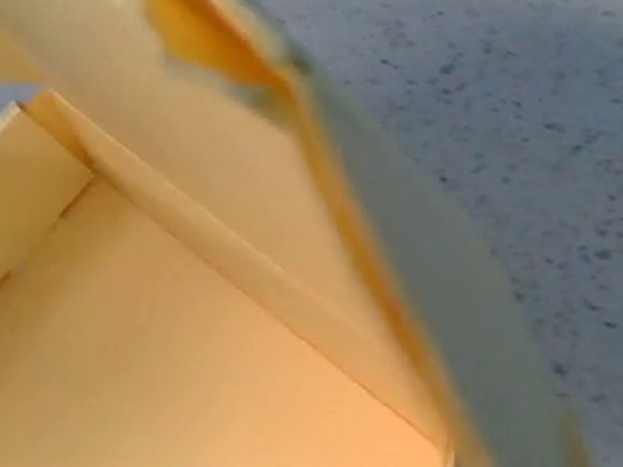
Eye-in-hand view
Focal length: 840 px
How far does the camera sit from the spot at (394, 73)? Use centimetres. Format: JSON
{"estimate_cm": 27.8}

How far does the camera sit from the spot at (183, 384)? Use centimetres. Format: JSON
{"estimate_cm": 22.5}

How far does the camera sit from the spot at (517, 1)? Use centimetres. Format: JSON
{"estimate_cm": 27.6}

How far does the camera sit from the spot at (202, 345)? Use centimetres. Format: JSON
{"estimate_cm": 22.8}

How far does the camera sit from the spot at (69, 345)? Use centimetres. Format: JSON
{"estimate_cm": 23.8}

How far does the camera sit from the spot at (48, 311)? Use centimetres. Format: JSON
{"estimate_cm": 24.4}

